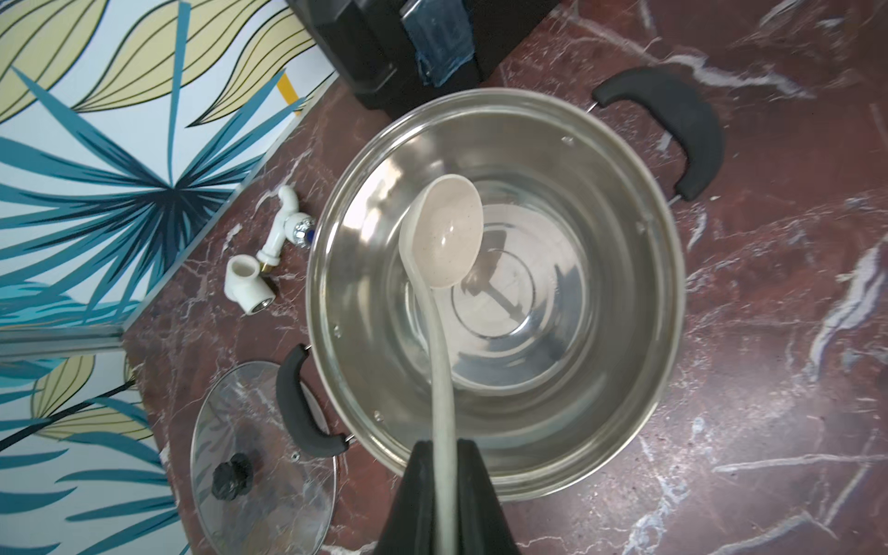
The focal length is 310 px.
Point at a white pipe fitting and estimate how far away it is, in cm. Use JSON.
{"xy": [248, 290], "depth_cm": 38.4}
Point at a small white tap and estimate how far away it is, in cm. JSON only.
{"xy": [294, 224], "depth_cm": 37.6}
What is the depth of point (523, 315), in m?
0.311
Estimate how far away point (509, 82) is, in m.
0.338
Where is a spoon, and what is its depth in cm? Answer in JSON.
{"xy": [442, 226], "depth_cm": 25.8}
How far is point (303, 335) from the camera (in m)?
0.398
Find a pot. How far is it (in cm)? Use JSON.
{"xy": [562, 315], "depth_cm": 29.8}
